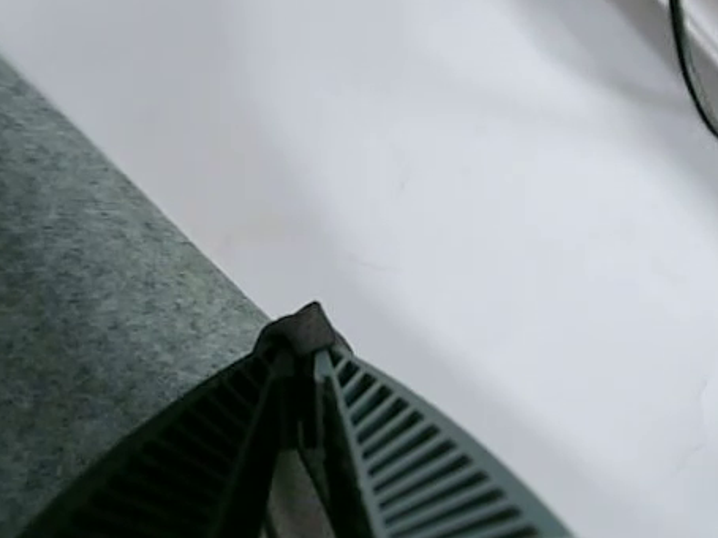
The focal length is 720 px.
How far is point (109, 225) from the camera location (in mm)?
313

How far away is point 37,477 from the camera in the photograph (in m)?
0.25

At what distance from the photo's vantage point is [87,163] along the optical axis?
31.7cm

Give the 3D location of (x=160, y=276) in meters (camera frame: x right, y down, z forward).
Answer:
(-0.089, 0.003, 0.319)

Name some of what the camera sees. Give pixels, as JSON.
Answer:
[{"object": "thin black cable", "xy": [682, 45]}]

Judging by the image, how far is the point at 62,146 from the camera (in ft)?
1.03

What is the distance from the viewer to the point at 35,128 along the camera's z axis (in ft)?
1.01

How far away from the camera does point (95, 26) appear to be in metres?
0.33

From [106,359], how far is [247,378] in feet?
0.62

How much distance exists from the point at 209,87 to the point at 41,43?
7.9cm

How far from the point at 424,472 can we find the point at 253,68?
278 mm

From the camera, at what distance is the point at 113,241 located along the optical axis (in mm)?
311

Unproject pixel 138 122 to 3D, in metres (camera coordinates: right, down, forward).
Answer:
(-0.103, -0.068, 0.330)

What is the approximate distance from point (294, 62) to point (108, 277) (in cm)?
13.3

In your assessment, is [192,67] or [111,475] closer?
[111,475]

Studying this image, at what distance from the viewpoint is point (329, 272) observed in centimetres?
34.6

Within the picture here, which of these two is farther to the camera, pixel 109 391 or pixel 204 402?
pixel 109 391
